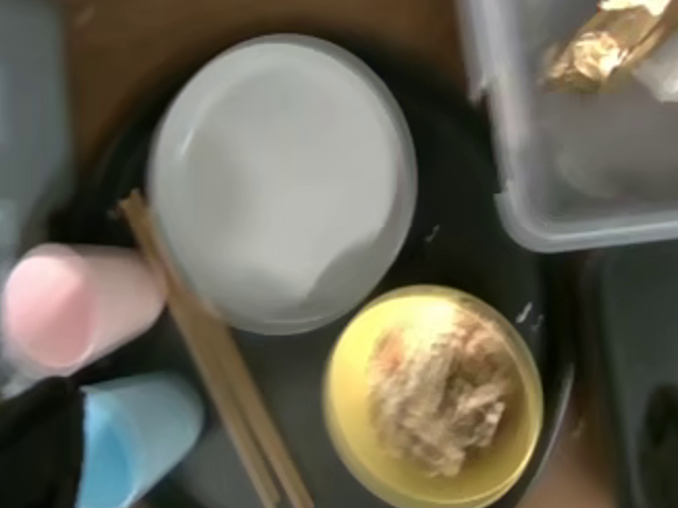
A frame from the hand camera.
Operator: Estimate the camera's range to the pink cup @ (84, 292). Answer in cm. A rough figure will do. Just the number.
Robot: 42
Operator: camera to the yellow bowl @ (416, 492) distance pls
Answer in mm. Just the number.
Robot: 384
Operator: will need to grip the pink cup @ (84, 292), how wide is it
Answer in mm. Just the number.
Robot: 101
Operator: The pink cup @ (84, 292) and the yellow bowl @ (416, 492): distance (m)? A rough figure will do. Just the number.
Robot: 0.23
